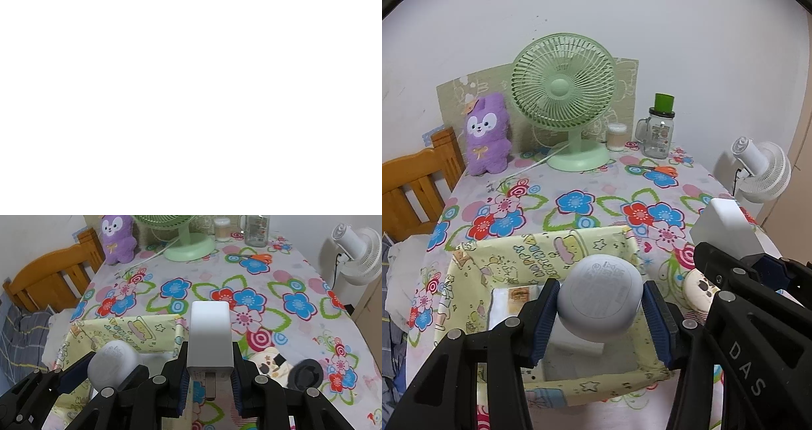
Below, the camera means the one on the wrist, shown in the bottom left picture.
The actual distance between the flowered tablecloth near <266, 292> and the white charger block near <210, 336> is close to 304 millimeters.
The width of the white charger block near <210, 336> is 25 millimeters.
